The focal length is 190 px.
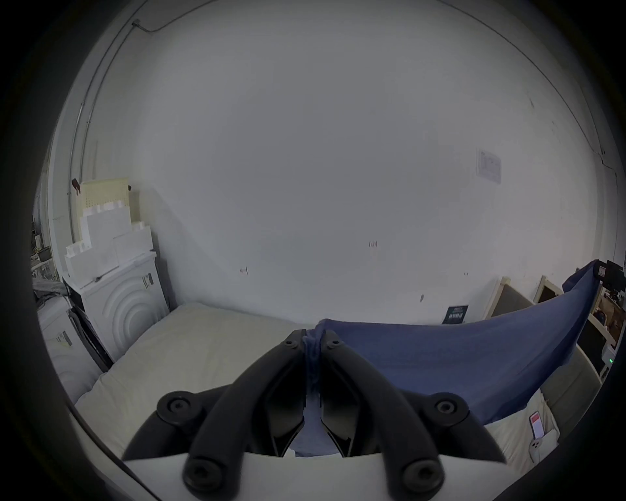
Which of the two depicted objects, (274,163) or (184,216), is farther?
(184,216)

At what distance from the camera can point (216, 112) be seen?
696 mm

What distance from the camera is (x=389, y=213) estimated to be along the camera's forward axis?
76.9 cm

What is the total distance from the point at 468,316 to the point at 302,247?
1146 mm

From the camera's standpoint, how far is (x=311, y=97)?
2.121 ft

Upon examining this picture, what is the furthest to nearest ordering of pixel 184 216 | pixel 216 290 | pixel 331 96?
pixel 216 290, pixel 184 216, pixel 331 96

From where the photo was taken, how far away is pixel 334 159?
0.729 metres

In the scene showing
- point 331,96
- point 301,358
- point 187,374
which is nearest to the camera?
point 301,358

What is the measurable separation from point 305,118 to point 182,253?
1.019 metres

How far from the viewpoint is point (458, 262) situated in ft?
2.588

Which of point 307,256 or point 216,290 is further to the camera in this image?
point 216,290

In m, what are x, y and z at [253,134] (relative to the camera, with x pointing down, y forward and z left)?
(-0.543, 0.726, 0.280)

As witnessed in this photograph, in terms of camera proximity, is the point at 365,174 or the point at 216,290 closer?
the point at 365,174

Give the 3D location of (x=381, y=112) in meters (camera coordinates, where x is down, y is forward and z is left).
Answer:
(-0.618, 0.633, -0.303)

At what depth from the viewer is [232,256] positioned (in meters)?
0.922

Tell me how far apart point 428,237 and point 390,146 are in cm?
45.4

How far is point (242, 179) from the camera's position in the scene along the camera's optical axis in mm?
797

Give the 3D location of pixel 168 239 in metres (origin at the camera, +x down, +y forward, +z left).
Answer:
(-0.074, 0.949, 0.928)

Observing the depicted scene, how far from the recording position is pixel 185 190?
841 mm

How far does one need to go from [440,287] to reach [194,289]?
147.7cm

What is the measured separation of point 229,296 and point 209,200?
563 millimetres

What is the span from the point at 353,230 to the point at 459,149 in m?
0.695

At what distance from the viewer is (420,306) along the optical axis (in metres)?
0.883
